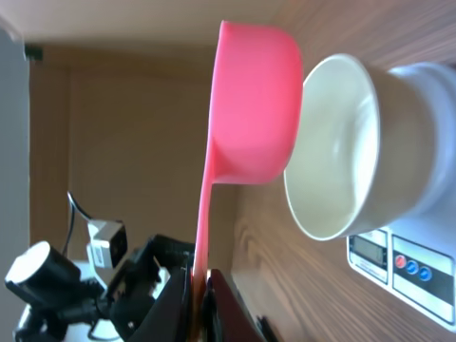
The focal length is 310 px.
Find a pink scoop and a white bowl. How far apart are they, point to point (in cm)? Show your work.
Pink scoop: pixel (257, 72), depth ≈ 10.1 cm
White bowl: pixel (357, 171), depth ≈ 33.1 cm
Difference in the image plane ≈ 15.5 cm
Depth difference = 33.1 - 10.1 = 23.0 cm
Straight-line distance = sqrt(difference in the image plane^2 + depth difference^2) = sqrt(15.5^2 + 23.0^2) = 27.7 cm
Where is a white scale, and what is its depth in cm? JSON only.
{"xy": [416, 256], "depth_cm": 26.8}
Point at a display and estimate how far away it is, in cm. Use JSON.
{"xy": [366, 248], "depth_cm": 34.0}
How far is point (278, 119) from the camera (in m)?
0.100
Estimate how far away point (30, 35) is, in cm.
103.8
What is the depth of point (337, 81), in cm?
30.0
